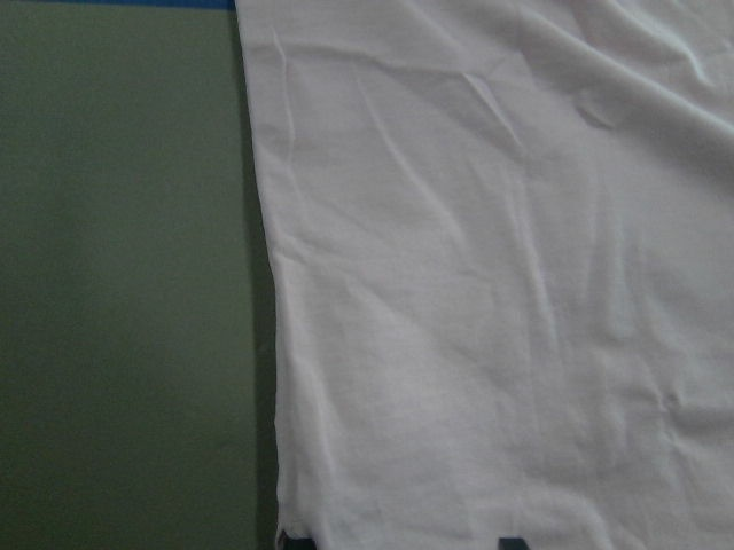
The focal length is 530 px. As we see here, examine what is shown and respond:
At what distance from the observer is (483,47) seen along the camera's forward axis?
0.211m

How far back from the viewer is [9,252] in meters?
0.176

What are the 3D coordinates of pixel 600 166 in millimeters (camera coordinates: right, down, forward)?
(90, -43, 206)

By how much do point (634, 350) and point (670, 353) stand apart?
0.045 feet

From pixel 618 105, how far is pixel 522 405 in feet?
0.412

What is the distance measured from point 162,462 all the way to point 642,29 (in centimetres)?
24.9

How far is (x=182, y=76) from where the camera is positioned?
19.6cm

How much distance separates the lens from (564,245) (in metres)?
0.197

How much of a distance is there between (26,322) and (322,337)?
3.77 inches

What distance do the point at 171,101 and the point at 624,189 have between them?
0.173 meters

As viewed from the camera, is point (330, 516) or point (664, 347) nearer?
point (330, 516)

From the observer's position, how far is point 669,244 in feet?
0.666

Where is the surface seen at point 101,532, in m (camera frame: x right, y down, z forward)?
(-0.081, 0.078, 0.162)

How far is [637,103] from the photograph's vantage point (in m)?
0.214

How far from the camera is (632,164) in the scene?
20.8 centimetres

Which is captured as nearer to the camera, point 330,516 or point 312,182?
point 330,516

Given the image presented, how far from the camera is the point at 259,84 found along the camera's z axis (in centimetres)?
19.7

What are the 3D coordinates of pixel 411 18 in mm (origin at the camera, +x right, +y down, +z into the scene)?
(17, -102, 210)

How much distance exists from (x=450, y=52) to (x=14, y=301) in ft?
0.590

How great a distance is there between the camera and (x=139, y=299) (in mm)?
178

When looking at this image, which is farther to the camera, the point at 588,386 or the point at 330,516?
the point at 588,386
